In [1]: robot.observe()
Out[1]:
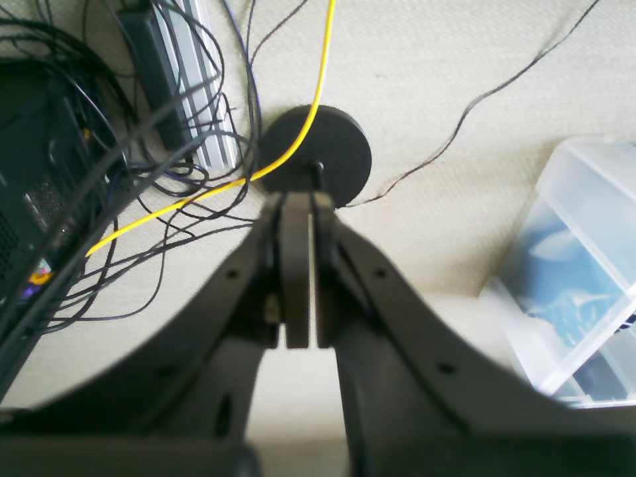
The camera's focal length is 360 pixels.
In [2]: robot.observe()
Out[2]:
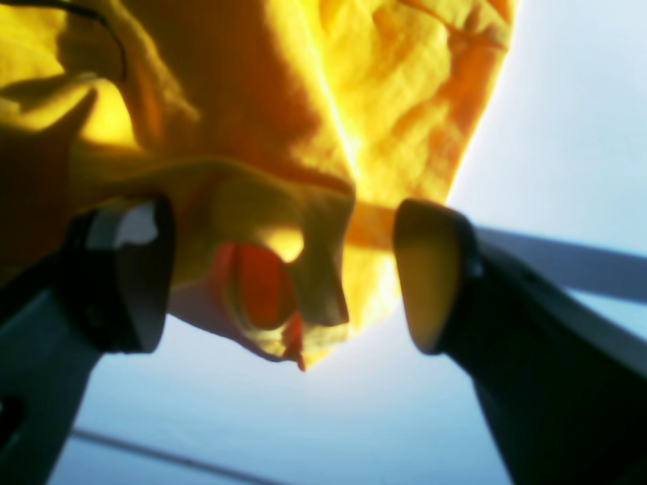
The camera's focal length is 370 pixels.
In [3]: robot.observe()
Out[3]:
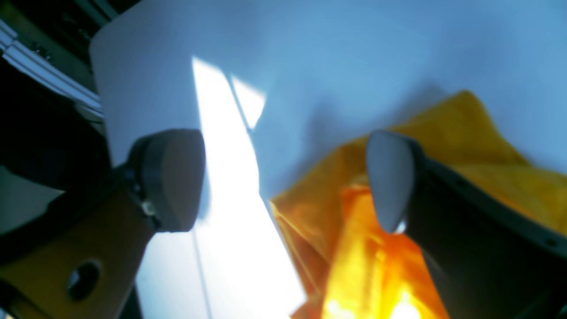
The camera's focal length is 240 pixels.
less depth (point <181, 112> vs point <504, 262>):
point <504, 262>
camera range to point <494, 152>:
9.1 in
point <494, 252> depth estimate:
2.0 in
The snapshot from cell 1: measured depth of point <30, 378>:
39.6 in
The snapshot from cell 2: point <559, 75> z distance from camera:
6.7 in
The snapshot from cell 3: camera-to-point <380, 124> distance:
11.1 in
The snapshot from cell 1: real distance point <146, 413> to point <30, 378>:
51.2 in
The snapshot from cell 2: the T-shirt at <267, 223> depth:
4.0 in
